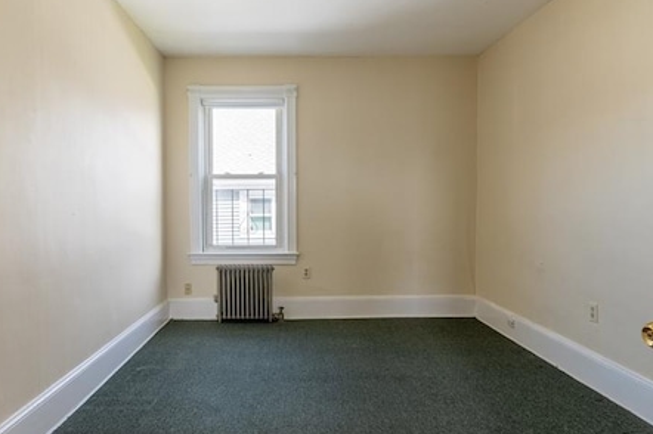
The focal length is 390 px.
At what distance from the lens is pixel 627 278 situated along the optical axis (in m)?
2.33

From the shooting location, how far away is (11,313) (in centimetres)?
154

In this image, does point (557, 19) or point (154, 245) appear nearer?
point (557, 19)

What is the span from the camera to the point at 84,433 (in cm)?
180

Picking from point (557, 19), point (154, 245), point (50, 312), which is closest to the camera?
point (50, 312)

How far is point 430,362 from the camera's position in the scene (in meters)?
2.83

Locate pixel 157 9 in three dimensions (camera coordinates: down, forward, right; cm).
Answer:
(-149, 266, -122)

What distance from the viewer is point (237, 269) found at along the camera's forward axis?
3634 mm

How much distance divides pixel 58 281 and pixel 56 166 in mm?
590

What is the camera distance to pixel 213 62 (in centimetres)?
363

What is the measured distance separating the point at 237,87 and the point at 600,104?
110 inches

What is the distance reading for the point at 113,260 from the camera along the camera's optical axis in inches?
98.4

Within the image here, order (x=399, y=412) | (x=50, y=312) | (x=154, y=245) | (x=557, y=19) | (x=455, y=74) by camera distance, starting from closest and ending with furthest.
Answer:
(x=50, y=312)
(x=399, y=412)
(x=557, y=19)
(x=154, y=245)
(x=455, y=74)

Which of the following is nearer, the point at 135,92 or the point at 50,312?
the point at 50,312

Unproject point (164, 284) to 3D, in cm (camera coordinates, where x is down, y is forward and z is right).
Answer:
(64, 360, -156)

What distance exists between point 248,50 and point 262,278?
6.94ft

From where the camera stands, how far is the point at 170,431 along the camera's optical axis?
185cm

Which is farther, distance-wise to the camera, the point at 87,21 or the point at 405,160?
the point at 405,160

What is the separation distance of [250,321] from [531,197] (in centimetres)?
258

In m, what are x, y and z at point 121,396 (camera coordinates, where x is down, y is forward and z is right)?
(1.04, 2.17, -1.20)

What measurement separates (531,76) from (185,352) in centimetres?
335

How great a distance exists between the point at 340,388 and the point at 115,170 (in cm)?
205

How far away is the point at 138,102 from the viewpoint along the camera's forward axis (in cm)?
294
